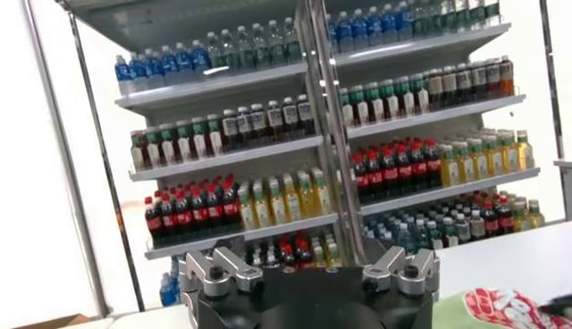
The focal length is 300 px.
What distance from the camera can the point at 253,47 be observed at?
1330 millimetres

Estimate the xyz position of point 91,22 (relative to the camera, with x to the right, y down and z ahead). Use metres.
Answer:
(-0.846, -0.636, 1.270)

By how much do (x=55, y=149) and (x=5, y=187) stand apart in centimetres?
39.8

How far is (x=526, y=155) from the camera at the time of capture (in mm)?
1372

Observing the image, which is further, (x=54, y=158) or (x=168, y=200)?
(x=54, y=158)

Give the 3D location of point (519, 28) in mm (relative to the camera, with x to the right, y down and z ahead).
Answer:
(1475, -889, 1845)

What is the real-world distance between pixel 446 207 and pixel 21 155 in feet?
8.293

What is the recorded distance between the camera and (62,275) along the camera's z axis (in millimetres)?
1919

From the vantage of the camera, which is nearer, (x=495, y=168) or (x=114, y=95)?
(x=495, y=168)

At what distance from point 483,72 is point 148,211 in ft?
5.444

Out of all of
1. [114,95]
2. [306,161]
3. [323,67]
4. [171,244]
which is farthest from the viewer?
[114,95]

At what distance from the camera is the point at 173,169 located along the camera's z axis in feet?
4.269

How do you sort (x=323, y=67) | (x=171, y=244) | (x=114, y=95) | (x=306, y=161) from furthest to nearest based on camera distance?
1. (x=114, y=95)
2. (x=306, y=161)
3. (x=171, y=244)
4. (x=323, y=67)

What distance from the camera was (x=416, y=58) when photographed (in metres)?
1.537

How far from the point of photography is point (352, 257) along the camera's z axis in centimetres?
131.0

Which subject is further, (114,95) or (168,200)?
(114,95)

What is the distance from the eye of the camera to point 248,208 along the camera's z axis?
1.325 meters

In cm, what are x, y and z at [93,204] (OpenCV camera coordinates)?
(-124.8, 22.6, 189.3)

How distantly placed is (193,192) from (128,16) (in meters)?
0.842

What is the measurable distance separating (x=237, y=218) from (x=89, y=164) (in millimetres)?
1189

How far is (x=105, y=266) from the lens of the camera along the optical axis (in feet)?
6.338

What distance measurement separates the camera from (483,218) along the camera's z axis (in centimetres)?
137.2

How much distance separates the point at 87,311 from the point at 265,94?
1852 mm
